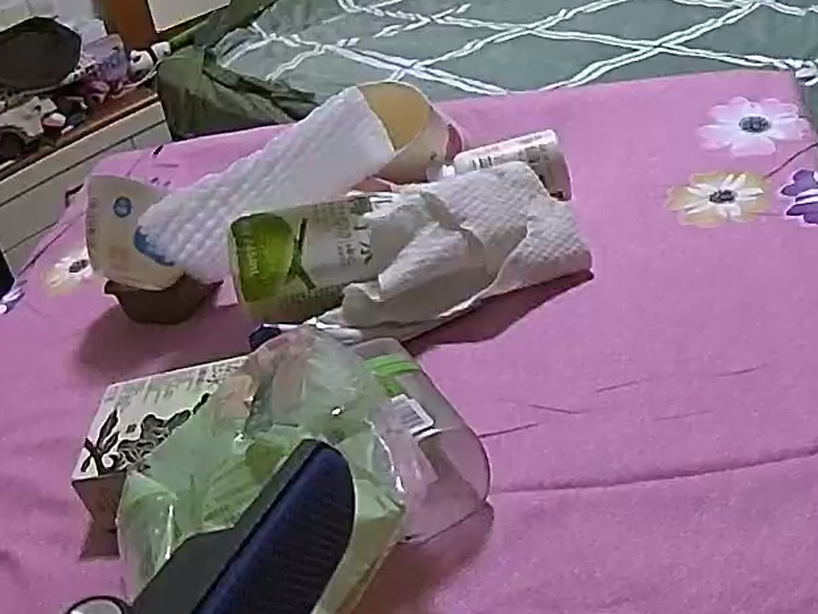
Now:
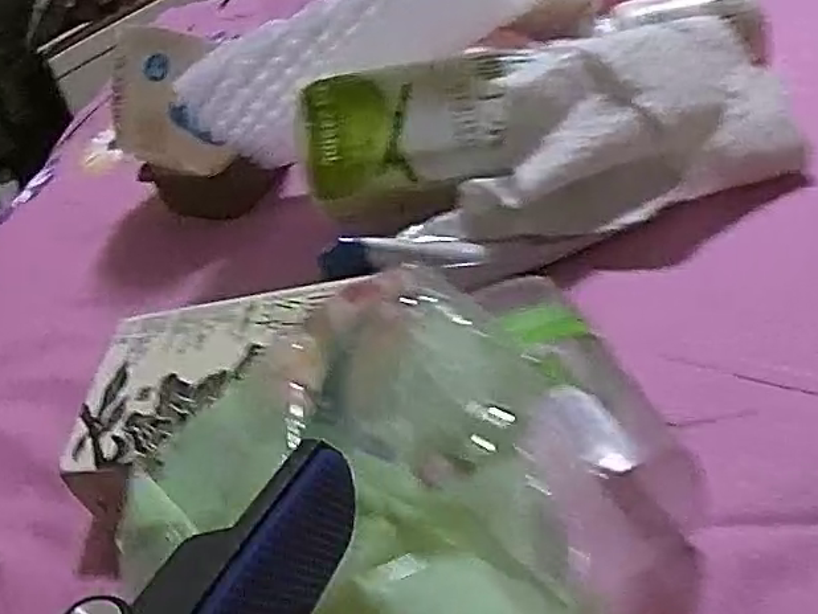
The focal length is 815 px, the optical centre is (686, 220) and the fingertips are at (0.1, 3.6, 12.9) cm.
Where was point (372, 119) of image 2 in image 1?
[281, 245]
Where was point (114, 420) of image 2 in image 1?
[110, 445]
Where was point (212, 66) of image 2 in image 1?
[167, 207]
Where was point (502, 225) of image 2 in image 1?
[371, 316]
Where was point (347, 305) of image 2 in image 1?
[269, 352]
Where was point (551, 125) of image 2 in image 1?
[402, 245]
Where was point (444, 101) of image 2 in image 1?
[330, 230]
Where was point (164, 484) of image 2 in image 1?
[151, 476]
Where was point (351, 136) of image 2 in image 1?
[266, 257]
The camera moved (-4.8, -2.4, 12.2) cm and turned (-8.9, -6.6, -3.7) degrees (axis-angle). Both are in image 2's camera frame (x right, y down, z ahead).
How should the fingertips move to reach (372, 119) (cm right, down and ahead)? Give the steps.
In image 1: (281, 245)
Lens distortion: too large to triangulate
Depth by eye ≈ 27.7 cm
Right of the camera ≈ -11.3 cm
Down from the camera ≈ -3.6 cm
From the fingertips = (right, down, depth) - fingertips = (-11.3, -3.6, 27.7) - (0.1, 3.6, 12.9) = (-11.4, -7.2, 14.8) cm
Between the fingers? no
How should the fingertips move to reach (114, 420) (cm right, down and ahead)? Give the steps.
In image 1: (110, 445)
Lens distortion: too large to triangulate
Depth by eye ≈ 20.0 cm
Right of the camera ≈ -17.7 cm
Down from the camera ≈ 6.2 cm
From the fingertips = (right, down, depth) - fingertips = (-17.7, 6.2, 20.0) - (0.1, 3.6, 12.9) = (-17.8, 2.6, 7.1) cm
Between the fingers? no
